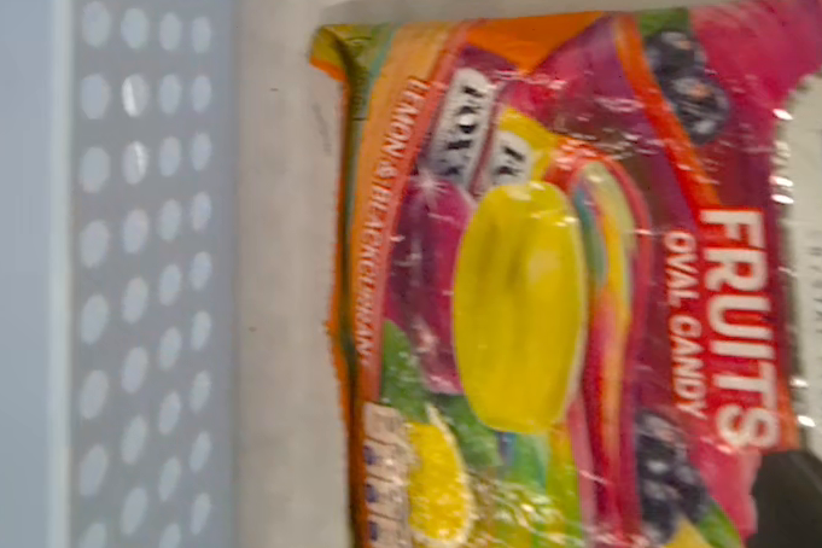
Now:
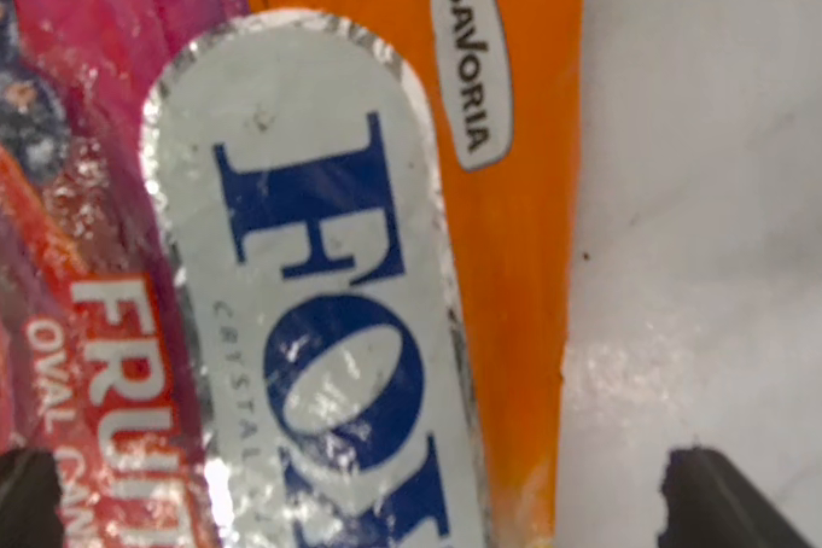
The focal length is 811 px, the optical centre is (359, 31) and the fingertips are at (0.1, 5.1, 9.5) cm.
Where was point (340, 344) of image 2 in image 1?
out of view
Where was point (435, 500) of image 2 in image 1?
out of view
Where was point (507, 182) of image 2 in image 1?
out of view
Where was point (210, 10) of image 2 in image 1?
out of view
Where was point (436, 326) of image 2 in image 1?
out of view
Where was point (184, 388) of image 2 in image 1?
[777, 284]
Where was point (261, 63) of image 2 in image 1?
out of view
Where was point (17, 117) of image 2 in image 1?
[693, 105]
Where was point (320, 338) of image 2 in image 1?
out of view
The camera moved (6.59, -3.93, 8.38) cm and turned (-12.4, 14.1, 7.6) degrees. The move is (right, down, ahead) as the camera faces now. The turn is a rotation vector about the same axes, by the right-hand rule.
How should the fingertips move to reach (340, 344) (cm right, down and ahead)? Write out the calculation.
Match in image 1: out of view, so can't triangulate
Depth ≈ 9.6 cm
Right of the camera ≈ -0.2 cm
Down from the camera ≈ 3.4 cm
From the fingertips = (right, down, depth) − fingertips = (-0.2, 3.4, 9.6) − (0.1, 5.1, 9.5) = (-0.3, -1.7, 0.1) cm
Would the fingertips close on that exact spot? maybe
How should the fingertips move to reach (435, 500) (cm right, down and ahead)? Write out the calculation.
Match in image 1: out of view, so can't triangulate
Depth ≈ 9.9 cm
Right of the camera ≈ 0.9 cm
Down from the camera ≈ 5.3 cm
From the fingertips = (right, down, depth) − fingertips = (0.9, 5.3, 9.9) − (0.1, 5.1, 9.5) = (0.8, 0.2, 0.4) cm
Would the fingertips close on that exact spot? yes
